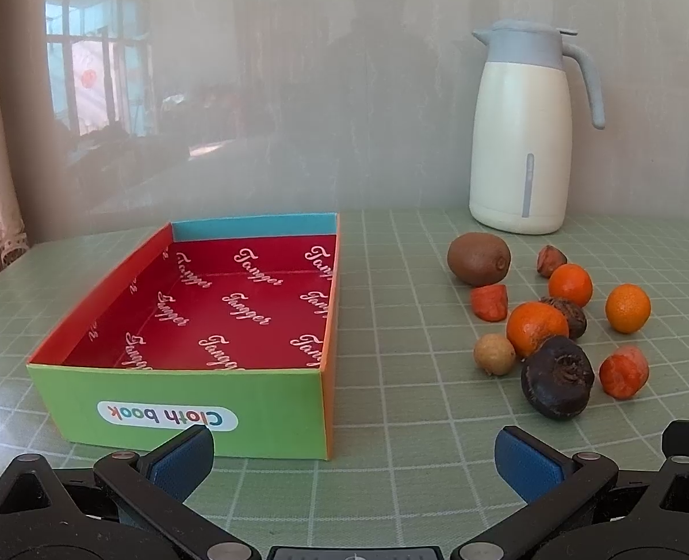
Distance of the spot at pixel (142, 321) from camera < 200 millimeters?
Options: No | Yes
No
depth check: the spot at pixel (529, 464) vs the spot at pixel (452, 2), which is farther
Options: the spot at pixel (529, 464) | the spot at pixel (452, 2)
the spot at pixel (452, 2)
how far apart the spot at pixel (449, 438) and the spot at pixel (317, 285)
Options: 200 millimeters | 128 millimeters | 53 millimeters | 82 millimeters
200 millimeters
am i right that the spot at pixel (317, 285) is further from camera than the spot at pixel (137, 505)
Options: Yes | No
Yes
What's the camera depth reading for the spot at pixel (314, 478)?
Options: 394 millimeters | 185 millimeters
185 millimeters
In the actual world, the spot at pixel (452, 2) is how far from the spot at pixel (137, 505)?
Options: 619 millimeters | 1175 millimeters | 326 millimeters | 172 millimeters
619 millimeters
For this image, determine the depth of the spot at pixel (449, 438).
Options: 207 millimeters | 764 millimeters | 1465 millimeters | 398 millimeters
207 millimeters
